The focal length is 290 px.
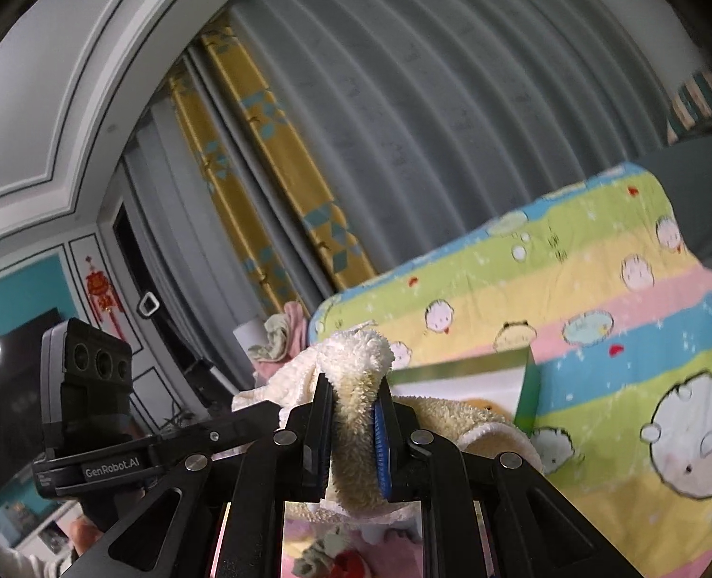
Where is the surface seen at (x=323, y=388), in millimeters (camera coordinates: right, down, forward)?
(-11, 33, 94)

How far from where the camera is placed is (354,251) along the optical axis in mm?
1192

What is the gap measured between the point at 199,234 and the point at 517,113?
5.251 feet

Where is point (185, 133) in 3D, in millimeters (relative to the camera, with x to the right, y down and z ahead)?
(-976, -925, 1319)

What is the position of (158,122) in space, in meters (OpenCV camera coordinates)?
(-1.297, -1.135, 1.386)

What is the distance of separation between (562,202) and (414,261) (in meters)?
0.417

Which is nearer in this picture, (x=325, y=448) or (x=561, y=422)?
(x=325, y=448)

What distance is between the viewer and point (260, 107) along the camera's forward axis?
112.1 centimetres

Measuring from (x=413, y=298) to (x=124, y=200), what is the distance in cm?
229.8

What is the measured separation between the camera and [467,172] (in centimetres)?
91.9

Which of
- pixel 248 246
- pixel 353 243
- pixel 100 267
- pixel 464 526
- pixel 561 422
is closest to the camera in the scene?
pixel 464 526

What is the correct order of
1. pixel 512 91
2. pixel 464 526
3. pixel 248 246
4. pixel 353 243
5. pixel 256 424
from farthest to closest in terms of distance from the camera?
pixel 248 246 → pixel 353 243 → pixel 512 91 → pixel 256 424 → pixel 464 526

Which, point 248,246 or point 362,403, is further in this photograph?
point 248,246

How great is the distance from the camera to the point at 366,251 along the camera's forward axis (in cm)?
117.4

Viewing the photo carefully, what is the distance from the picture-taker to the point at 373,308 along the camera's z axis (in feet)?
2.399

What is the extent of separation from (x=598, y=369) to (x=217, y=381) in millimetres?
1547

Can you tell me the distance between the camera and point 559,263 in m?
0.478

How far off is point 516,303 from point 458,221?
1.622ft

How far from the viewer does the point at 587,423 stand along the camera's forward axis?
229 mm

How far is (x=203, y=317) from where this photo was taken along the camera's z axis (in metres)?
1.671

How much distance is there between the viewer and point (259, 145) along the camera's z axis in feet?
3.836

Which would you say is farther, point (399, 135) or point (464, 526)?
point (399, 135)

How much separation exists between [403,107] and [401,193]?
0.335 m
